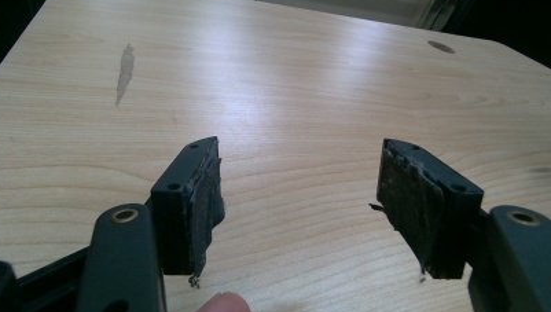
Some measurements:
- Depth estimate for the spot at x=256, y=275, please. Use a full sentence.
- In this image, the depth of the spot at x=256, y=275 is roughly 12.9 centimeters.
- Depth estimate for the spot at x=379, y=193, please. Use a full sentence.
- In this image, the depth of the spot at x=379, y=193 is roughly 10.5 centimeters.
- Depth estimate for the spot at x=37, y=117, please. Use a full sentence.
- In this image, the depth of the spot at x=37, y=117 is roughly 16.5 centimeters.
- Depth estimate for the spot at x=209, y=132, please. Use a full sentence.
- In this image, the depth of the spot at x=209, y=132 is roughly 19.2 centimeters.
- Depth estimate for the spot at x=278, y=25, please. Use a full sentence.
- In this image, the depth of the spot at x=278, y=25 is roughly 38.3 centimeters.
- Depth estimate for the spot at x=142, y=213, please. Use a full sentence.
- In this image, the depth of the spot at x=142, y=213 is roughly 6.6 centimeters.
